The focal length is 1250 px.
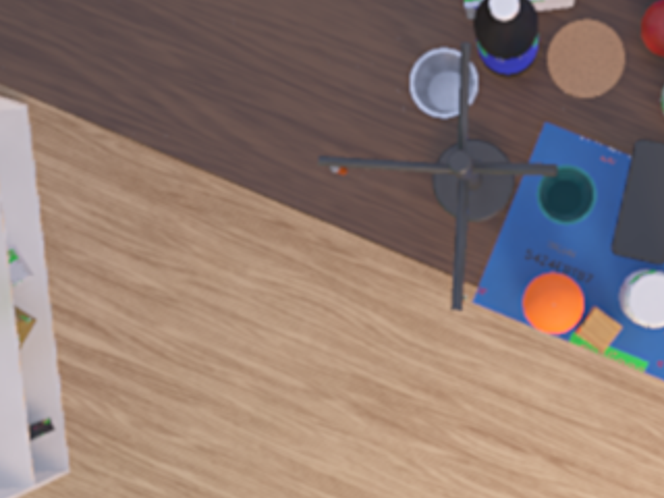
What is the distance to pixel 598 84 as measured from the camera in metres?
1.61

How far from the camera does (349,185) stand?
5.470 feet

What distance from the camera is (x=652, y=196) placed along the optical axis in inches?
62.86

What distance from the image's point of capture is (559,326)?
156.4 cm

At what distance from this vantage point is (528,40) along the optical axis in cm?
143.9

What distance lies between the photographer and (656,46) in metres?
1.56

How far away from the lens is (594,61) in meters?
1.61
